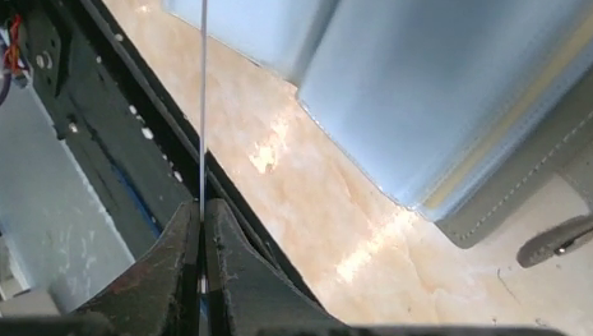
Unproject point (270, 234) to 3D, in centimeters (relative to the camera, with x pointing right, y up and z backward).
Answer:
(-1.3, -3.2, -27.4)

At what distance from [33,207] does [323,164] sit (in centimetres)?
45.2

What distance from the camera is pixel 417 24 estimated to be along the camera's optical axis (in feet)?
0.51

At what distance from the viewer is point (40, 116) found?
1.509 ft

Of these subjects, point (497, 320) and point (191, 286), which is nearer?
point (191, 286)

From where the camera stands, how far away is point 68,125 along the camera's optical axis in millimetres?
400

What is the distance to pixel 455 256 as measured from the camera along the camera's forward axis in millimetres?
199

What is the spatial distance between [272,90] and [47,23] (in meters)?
0.22

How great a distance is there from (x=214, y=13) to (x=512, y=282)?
136mm

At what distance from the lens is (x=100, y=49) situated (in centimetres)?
34.4

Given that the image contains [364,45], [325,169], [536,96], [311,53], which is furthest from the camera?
[325,169]

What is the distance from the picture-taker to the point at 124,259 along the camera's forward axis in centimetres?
41.9

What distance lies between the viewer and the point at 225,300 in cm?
8.2

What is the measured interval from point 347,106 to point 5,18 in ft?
1.11

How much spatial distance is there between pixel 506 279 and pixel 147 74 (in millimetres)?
221

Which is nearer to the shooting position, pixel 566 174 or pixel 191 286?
pixel 191 286

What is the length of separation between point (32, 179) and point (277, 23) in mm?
442

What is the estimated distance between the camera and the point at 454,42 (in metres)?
0.15

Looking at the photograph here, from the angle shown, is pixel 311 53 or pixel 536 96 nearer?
pixel 536 96

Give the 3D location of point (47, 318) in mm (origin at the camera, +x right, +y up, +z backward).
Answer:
(-15, -9, -33)

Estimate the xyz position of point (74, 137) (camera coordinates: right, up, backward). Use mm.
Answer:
(-172, 23, -407)

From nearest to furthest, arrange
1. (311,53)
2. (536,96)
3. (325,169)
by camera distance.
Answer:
1. (536,96)
2. (311,53)
3. (325,169)

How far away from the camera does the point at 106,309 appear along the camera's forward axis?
0.247 feet
